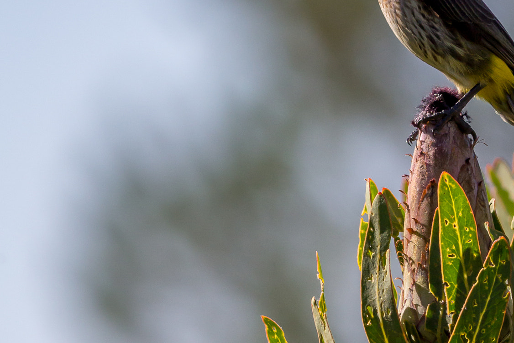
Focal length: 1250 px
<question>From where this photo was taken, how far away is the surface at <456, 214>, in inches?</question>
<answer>about 23.6 inches</answer>
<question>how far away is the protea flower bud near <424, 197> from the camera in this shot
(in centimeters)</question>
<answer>about 65.8 centimeters</answer>
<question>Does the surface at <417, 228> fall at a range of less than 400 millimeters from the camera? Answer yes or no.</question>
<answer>no</answer>
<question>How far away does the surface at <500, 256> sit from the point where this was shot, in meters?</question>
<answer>about 0.576 meters</answer>
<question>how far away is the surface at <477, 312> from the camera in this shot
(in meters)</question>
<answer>about 0.576 meters</answer>
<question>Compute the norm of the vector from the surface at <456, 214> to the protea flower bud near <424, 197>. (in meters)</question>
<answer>about 0.059 meters</answer>
